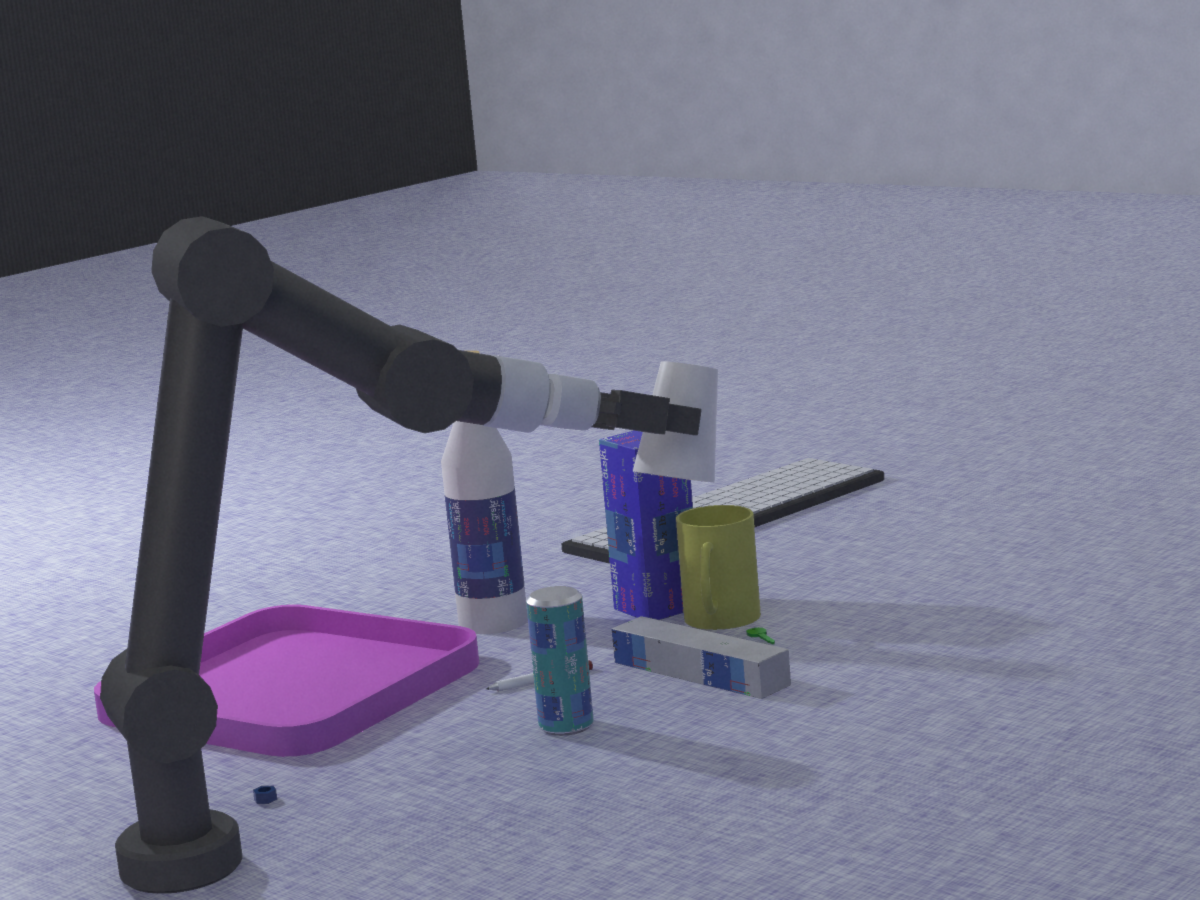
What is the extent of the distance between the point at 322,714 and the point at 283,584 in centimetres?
47.4

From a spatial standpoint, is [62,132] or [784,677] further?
[62,132]

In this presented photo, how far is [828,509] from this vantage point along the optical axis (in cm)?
292.8

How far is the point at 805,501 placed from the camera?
2.933 meters

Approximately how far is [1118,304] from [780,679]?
1822 mm

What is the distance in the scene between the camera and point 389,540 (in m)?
2.964

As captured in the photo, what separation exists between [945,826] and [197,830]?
62.4cm

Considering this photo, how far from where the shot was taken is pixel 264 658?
100.50 inches

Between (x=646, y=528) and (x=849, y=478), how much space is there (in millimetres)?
529

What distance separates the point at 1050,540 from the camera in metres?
2.726

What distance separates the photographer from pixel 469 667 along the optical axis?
8.066 ft

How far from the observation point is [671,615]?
257.9cm

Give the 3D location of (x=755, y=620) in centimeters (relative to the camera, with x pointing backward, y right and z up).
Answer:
(-253.9, 16.5, -18.1)

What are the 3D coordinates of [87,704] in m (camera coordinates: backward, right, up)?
(-2.468, -0.528, -0.262)

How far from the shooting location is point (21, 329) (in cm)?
462.0

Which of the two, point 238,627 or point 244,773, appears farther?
point 238,627

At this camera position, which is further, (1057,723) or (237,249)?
(1057,723)
